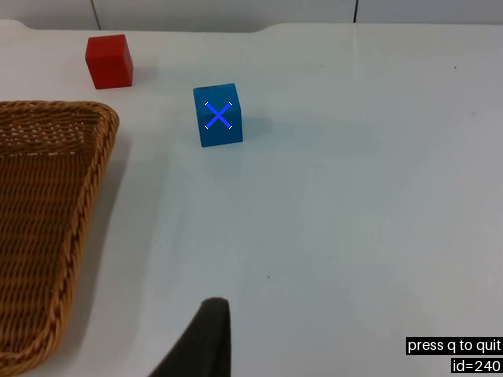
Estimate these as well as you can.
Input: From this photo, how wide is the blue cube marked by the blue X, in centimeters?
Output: Around 4.9 cm, I'd say.
